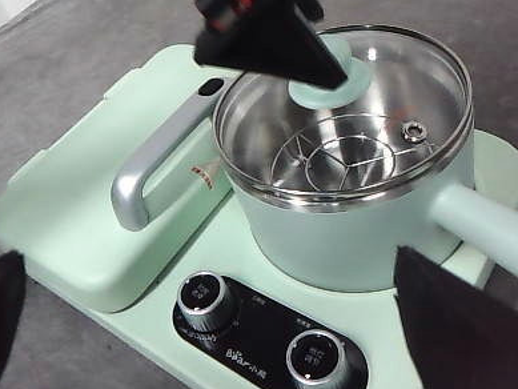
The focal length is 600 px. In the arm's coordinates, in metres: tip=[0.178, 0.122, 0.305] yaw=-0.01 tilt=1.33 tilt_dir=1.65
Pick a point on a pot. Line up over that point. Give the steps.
Pot: pixel (353, 172)
Going straight down, the gripper lands: below the picture
Error right in the picture ≈ 0.036 m
Error up in the picture ≈ 0.183 m
Picture right, in the arm's axes = (cos(yaw), sin(yaw)) = (cos(-0.01), sin(-0.01)) = (1.000, -0.010)
Picture up, in the arm's axes = (-sin(yaw), cos(yaw)) = (0.010, 1.000)
Move = error right · picture right + error up · picture up = 0.036 · (1.000, -0.010) + 0.183 · (0.010, 1.000) = (0.038, 0.183) m
Goal = tip + move = (0.178, 0.122) + (0.038, 0.183) = (0.216, 0.305) m
Length of the move = √(0.038² + 0.183²) = 0.187 m
Lined up already (within 0.02 m)? 0.187 ≥ 0.02, so no
